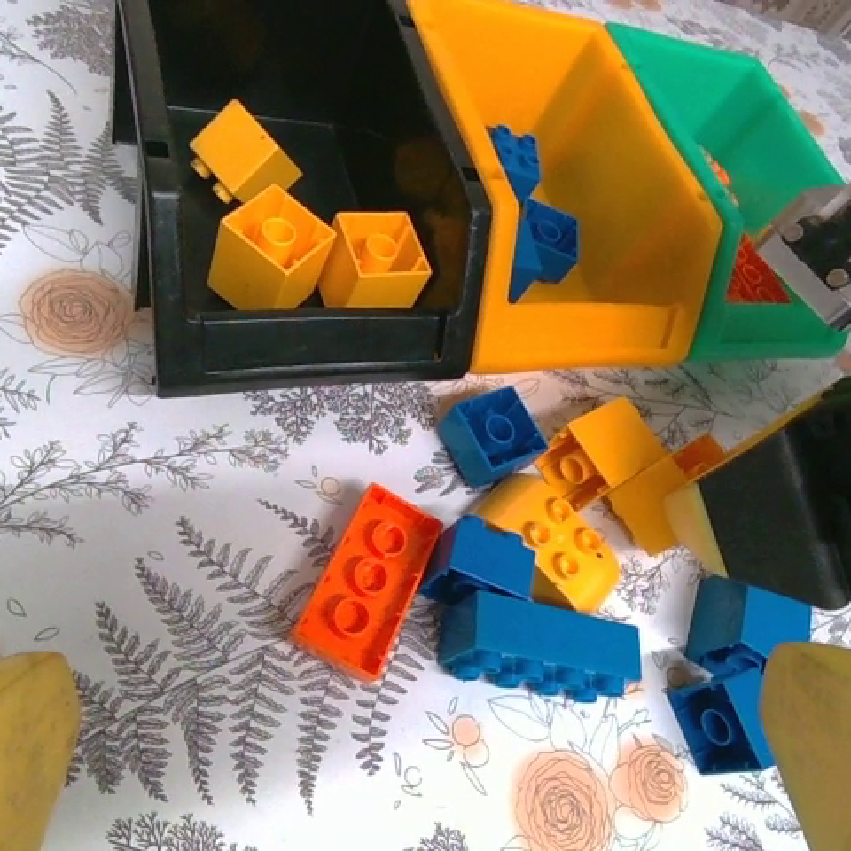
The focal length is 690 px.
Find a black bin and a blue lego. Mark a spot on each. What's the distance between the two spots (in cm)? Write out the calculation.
Black bin: at (334, 75), depth ≈ 33.6 cm
Blue lego: at (511, 642), depth ≈ 22.6 cm
Gap in the image plane ≈ 25.3 cm
Depth gap = 33.6 - 22.6 = 11.0 cm
Total distance = sqrt(gap in the image plane^2 + depth gap^2) = sqrt(25.3^2 + 11.0^2) = 27.6 cm
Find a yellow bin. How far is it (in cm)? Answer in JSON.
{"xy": [546, 75], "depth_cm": 36.7}
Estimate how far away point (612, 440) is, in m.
0.286
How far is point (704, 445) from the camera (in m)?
0.300
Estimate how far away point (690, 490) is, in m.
0.238
